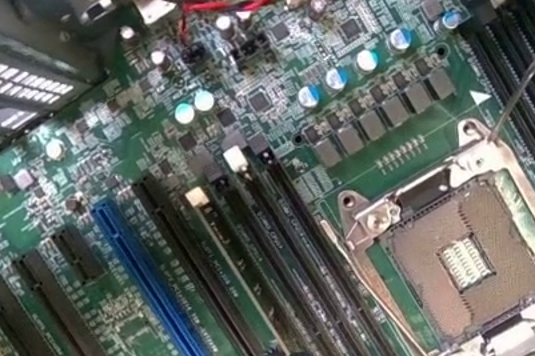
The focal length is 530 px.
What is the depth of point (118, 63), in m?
0.217
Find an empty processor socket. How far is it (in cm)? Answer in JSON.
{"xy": [471, 255], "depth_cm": 21.7}
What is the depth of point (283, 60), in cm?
21.3
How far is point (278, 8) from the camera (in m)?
0.210
